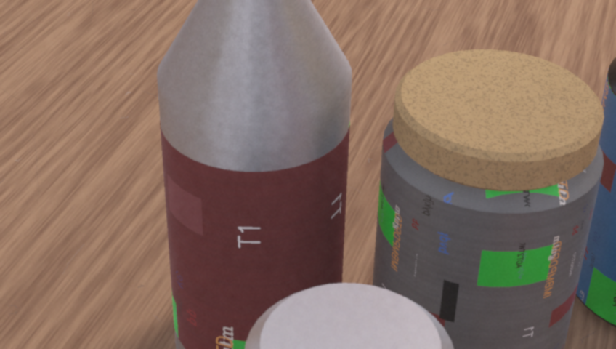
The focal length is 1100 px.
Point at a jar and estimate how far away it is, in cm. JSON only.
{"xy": [489, 195], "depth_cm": 35.2}
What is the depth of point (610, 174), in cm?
43.9
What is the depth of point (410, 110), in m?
0.362
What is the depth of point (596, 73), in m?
0.649
